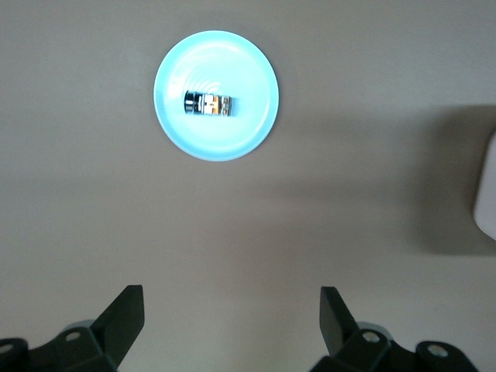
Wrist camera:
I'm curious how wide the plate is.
7.2 inches
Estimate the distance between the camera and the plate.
17.4 inches
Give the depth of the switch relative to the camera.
16.8 inches
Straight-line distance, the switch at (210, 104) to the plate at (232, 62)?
3.0 inches
